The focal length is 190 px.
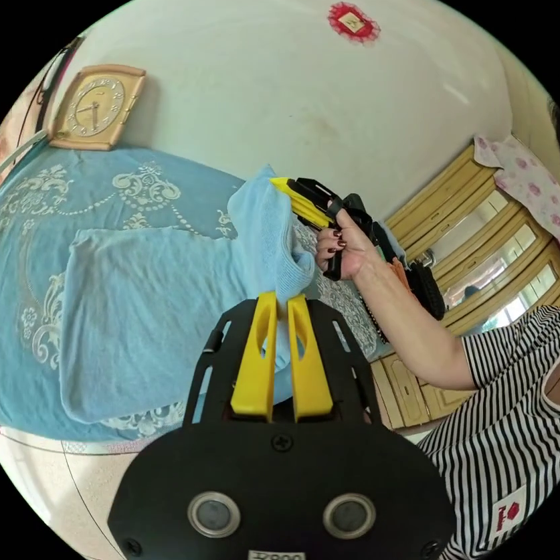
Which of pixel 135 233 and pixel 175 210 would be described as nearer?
pixel 135 233

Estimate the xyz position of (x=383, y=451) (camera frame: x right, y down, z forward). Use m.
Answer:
(0.032, 0.052, 0.036)

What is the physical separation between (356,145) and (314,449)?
66.59 inches

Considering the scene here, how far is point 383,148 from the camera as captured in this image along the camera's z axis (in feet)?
4.05

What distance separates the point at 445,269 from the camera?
4.991ft

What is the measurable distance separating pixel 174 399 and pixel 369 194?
2.08 metres

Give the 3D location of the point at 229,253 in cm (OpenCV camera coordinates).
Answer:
(-18.3, -9.8, 66.2)

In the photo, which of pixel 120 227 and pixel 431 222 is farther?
pixel 431 222

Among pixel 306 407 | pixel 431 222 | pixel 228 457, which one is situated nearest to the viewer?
pixel 228 457

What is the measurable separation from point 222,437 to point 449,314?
7.755ft

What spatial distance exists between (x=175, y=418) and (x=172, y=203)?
73.0 centimetres

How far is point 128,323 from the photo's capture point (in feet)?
1.09

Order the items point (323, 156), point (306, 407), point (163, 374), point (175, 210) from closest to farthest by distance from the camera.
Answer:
point (306, 407) → point (163, 374) → point (175, 210) → point (323, 156)

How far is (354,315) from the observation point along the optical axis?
3.216 feet

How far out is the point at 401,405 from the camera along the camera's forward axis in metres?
1.53

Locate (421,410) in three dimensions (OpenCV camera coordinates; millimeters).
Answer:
(1547, 1372, 1356)

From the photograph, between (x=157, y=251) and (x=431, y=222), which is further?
(x=431, y=222)

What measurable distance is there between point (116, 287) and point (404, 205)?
2.57 meters

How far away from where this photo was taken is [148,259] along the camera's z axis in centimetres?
45.1

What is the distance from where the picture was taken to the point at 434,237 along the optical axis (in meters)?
1.56

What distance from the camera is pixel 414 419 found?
4.498 feet

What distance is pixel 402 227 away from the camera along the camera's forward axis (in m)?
1.86

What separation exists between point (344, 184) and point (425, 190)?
111.9 centimetres
